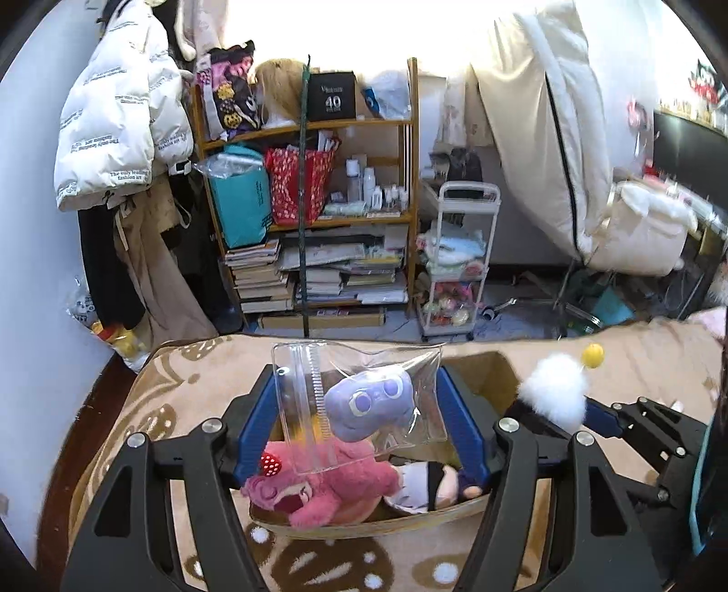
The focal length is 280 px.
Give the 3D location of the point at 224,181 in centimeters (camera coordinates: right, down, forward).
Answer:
(-40.2, -34.2, 71.1)

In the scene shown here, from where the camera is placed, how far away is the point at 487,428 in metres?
0.074

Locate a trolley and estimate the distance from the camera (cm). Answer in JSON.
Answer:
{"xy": [455, 255], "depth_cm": 83.5}

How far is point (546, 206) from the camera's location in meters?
0.616

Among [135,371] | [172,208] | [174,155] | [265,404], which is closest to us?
[265,404]

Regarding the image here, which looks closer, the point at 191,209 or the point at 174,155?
the point at 174,155

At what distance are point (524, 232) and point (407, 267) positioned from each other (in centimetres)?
70.5

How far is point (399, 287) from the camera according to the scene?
108.2 cm

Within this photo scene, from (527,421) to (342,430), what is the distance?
0.112 metres

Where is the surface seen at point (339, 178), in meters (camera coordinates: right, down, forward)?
(-0.075, -0.423, 0.945)

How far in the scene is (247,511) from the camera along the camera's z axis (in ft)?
0.713

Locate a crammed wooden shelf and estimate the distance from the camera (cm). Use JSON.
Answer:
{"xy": [412, 150], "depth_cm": 77.3}

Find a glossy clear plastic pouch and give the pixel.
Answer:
(359,401)

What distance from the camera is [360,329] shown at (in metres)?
1.104

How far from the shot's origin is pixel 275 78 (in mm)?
641

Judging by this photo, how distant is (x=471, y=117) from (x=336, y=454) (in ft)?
3.700

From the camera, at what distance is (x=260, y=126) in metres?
0.765

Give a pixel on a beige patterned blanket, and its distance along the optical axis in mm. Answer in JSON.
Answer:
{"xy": [181, 387], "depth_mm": 369}

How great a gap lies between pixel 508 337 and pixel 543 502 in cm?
88.3

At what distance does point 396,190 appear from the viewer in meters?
0.946

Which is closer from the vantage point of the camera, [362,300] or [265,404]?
[265,404]
